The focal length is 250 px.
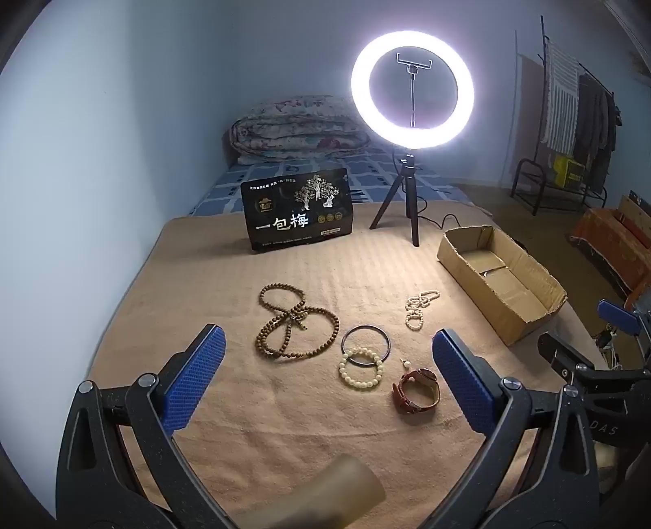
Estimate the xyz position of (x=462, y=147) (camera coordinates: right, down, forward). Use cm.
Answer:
(111.6, -89.3, 170.4)

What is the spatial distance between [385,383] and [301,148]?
115.1 cm

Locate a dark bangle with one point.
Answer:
(365, 341)

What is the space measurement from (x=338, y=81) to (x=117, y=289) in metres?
1.61

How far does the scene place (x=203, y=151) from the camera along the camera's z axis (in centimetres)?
87.2

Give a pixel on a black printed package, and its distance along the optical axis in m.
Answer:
(299, 208), 0.530 m

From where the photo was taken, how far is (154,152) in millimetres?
538

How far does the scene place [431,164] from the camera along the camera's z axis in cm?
179.7

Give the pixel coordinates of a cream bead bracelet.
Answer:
[361, 368]

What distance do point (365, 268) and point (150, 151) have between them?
2.097 feet

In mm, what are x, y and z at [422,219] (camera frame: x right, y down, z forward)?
(265, -102, 651)

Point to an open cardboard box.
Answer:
[525, 318]

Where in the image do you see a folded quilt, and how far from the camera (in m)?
[297,126], 1.111 m

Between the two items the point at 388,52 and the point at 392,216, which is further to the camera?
the point at 392,216

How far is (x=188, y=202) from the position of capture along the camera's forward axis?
767mm

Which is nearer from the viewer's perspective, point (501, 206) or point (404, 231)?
point (404, 231)

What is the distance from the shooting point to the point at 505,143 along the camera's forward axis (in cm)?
164.4

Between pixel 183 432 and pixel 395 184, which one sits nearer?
pixel 183 432

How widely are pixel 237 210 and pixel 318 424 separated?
66.0 cm

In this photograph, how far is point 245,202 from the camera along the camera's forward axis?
491 mm

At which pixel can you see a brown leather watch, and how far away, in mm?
(418, 390), 279 mm

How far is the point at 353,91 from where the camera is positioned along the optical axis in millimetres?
415

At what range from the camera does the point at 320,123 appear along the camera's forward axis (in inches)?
44.04
